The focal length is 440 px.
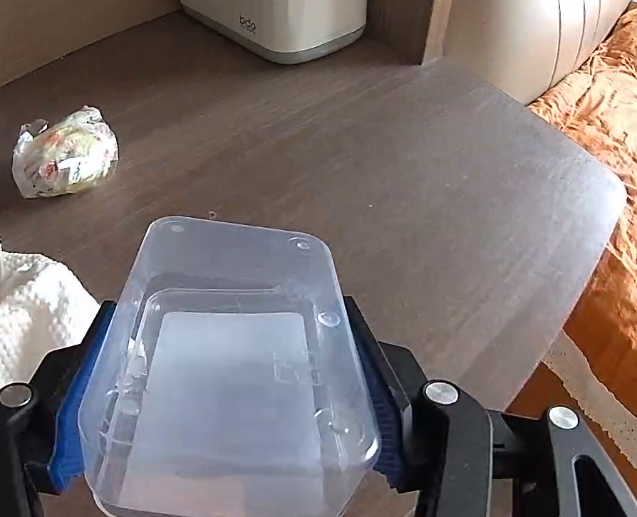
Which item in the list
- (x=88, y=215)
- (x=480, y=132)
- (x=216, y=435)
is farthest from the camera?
(x=480, y=132)

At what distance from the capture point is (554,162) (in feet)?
0.963

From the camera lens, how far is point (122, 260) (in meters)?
0.215

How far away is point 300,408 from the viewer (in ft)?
0.279

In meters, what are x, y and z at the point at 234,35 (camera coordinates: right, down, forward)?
(-0.066, -0.188, 0.333)

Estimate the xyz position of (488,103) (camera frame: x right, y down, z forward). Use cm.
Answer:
(14.5, -12.0, 32.6)

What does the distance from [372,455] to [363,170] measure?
0.698 ft

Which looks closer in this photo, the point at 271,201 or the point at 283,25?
the point at 271,201

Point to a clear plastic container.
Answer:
[230, 377]

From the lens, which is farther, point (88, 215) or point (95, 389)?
point (88, 215)

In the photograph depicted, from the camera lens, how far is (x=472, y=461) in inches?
2.56

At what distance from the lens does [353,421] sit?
8.3cm

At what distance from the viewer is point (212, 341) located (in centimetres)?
9.7

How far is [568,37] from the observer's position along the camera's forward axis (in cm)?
65.7

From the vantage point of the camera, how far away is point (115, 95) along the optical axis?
0.967ft

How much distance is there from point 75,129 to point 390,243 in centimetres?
19.0

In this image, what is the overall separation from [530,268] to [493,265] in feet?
0.083

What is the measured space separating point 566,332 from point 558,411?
0.631m
